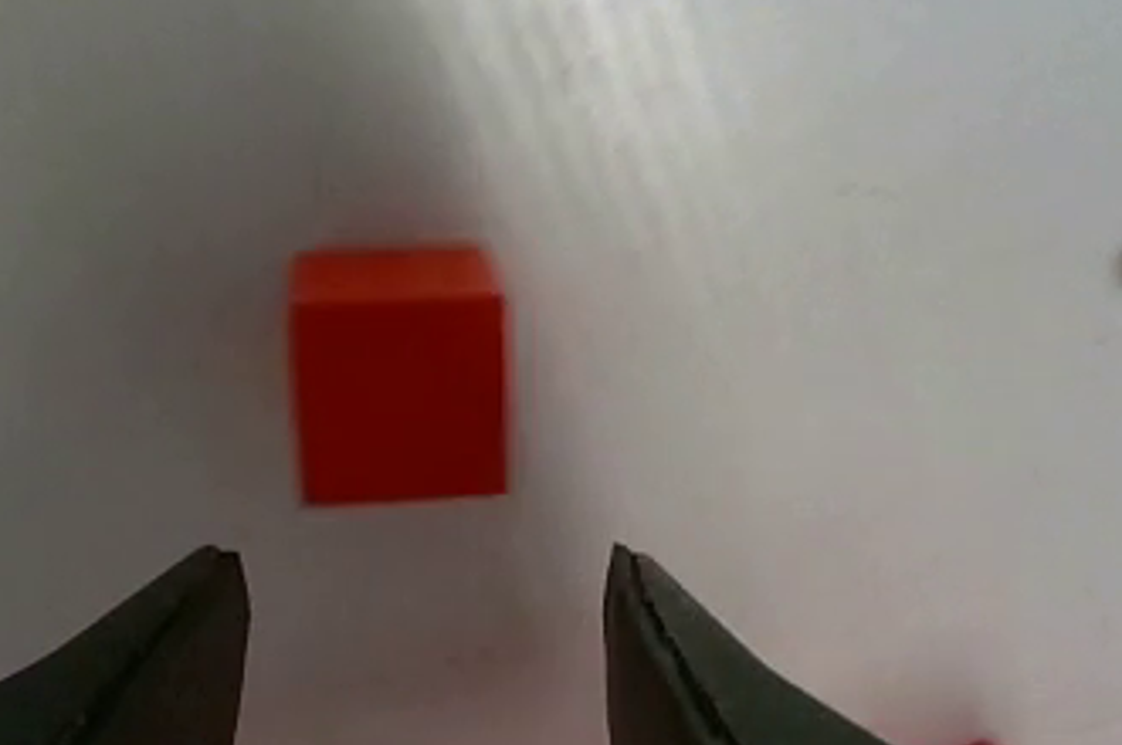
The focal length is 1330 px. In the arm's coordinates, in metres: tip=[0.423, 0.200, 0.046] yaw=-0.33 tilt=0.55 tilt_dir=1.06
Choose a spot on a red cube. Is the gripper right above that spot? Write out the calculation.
Red cube: at (398, 374)
Going straight down, the gripper lands at: (404, 469)
Gap right in the image ≈ -0.002 m
Gap up in the image ≈ 0.021 m
Image right, in the arm's axes = (cos(yaw), sin(yaw)) = (cos(-0.33), sin(-0.33)) = (0.946, -0.324)
Image up, in the arm's axes = (-sin(yaw), cos(yaw)) = (0.324, 0.946)
Move = gap right × image right + gap up × image up = -0.002 × (0.946, -0.324) + 0.021 × (0.324, 0.946) = (0.005, 0.021) m
New position = tip + move = (0.423, 0.200) + (0.005, 0.021) = (0.428, 0.221) m
Distance to move = √(0.005² + 0.021²) = 0.022 m
Lined up (within 0.02 m)? 0.022 ≥ 0.02, so no
